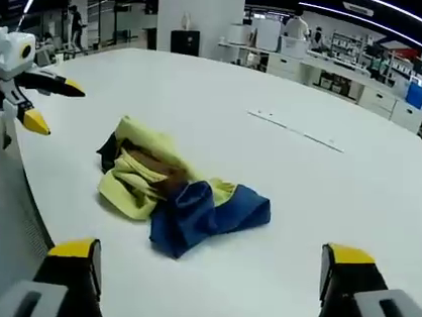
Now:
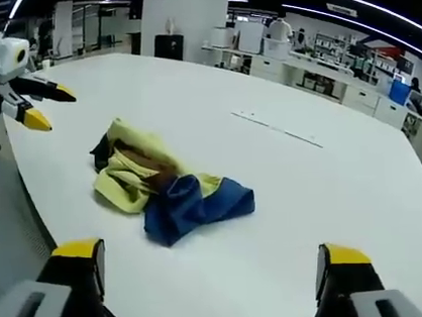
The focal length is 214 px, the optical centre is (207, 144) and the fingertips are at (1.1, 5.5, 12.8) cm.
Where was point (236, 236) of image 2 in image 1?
[249, 248]
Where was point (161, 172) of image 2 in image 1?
[170, 177]
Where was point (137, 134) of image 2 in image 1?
[146, 134]
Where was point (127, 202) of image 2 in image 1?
[133, 207]
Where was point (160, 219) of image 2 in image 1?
[167, 228]
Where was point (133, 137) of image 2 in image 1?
[142, 137]
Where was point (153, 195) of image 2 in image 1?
[161, 201]
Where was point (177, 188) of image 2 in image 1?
[187, 196]
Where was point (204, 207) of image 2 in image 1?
[216, 217]
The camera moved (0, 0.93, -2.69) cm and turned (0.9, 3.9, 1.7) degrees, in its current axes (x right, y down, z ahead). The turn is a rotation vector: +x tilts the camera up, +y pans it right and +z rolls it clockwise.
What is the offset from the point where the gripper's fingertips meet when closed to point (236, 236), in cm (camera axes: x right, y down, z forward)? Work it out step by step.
Match in image 1: (249, 248)
Lens distortion: too large to triangulate
Estimated depth ≈ 27.5 cm
Right of the camera ≈ 4.1 cm
Down from the camera ≈ 12.8 cm
Offset = (right, down, depth) − fingertips = (4.1, 12.8, 27.5) − (1.1, 5.5, 12.8) = (3.0, 7.3, 14.7) cm
If I closed now, would that point be between the fingertips? no
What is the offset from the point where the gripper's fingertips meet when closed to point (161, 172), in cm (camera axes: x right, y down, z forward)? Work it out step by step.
Match in image 1: (170, 177)
Lens distortion: small
Corrected for the turn = (170, 177) rotated by (-0.9, -3.9, -1.7) degrees = (156, 182)
Shift in y = 182 − 172 = 10 px
Pixels from centre = 182 − 144 = 38 px
Depth = (focal length × move down − pixels from centre × move ahead) / shift = (214 × 0.93 − 38 × (-2.69)) / 10 = (199.02 − (-102.22)) / 10 = 301.24 / 10 = 30.1 cm
Right of the camera ≈ -6.7 cm
Down from the camera ≈ 4.0 cm
Offset = (right, down, depth) − fingertips = (-6.7, 4.0, 30.1) − (1.1, 5.5, 12.8) = (-7.8, -1.5, 17.3) cm
If I closed now, would that point be between the fingertips? no
